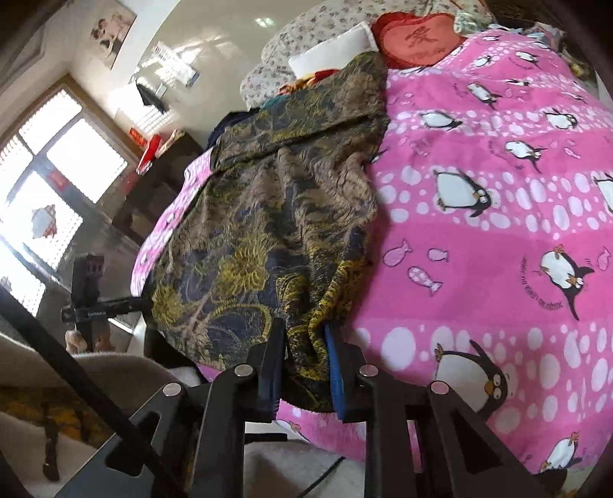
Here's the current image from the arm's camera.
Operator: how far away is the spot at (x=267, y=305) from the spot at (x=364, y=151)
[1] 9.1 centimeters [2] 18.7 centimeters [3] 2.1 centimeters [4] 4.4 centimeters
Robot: [2] 18.7 centimeters
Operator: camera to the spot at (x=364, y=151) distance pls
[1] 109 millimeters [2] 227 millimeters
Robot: [2] 227 millimeters
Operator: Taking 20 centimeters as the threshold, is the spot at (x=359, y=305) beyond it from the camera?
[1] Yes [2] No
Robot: [2] No
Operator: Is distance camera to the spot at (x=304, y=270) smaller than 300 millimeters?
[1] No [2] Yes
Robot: [2] Yes
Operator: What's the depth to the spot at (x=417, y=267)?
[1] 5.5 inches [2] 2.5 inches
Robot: [1] 5.5 inches
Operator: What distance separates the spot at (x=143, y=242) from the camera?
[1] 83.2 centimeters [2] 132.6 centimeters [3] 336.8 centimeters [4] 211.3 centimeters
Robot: [4] 211.3 centimeters
